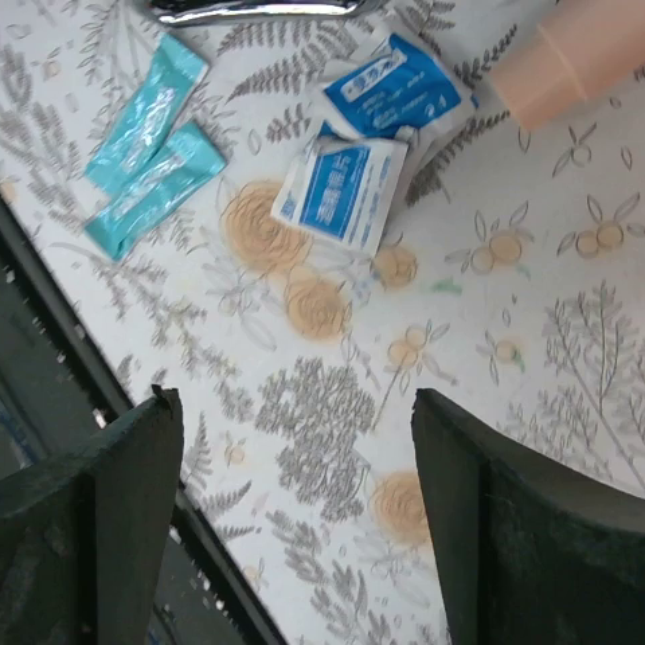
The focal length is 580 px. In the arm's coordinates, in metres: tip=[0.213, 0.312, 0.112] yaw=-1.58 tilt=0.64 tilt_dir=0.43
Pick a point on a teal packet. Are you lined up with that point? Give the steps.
Teal packet: pixel (186, 164)
Spot straight below the gripper: (376, 299)
Error right in the picture ~ -0.084 m
Error up in the picture ~ 0.055 m
Picture right, in the arm's axes = (cos(yaw), sin(yaw)) = (cos(-1.58), sin(-1.58)) = (-0.009, -1.000)
Picture up, in the arm's axes = (-sin(yaw), cos(yaw)) = (1.000, -0.009)
Move = error right * picture right + error up * picture up = -0.084 * (-0.009, -1.000) + 0.055 * (1.000, -0.009) = (0.056, 0.084) m
New position = tip + move = (0.213, 0.312) + (0.056, 0.084) = (0.269, 0.396) m
Length of the move = sqrt(0.056**2 + 0.084**2) = 0.101 m
Lined up (within 0.02 m)? 0.101 >= 0.02, so no
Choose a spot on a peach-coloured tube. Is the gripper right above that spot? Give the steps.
Peach-coloured tube: pixel (601, 36)
Spot straight below the gripper: (376, 299)
Error right in the picture ~ 0.071 m
Error up in the picture ~ 0.094 m
Picture right, in the arm's axes = (cos(yaw), sin(yaw)) = (cos(-1.58), sin(-1.58)) = (-0.009, -1.000)
Picture up, in the arm's axes = (-sin(yaw), cos(yaw)) = (1.000, -0.009)
Move = error right * picture right + error up * picture up = 0.071 * (-0.009, -1.000) + 0.094 * (1.000, -0.009) = (0.093, -0.072) m
New position = tip + move = (0.213, 0.312) + (0.093, -0.072) = (0.306, 0.240) m
Length of the move = sqrt(0.093**2 + (-0.072)**2) = 0.118 m
Lined up (within 0.02 m)? 0.118 >= 0.02, so no
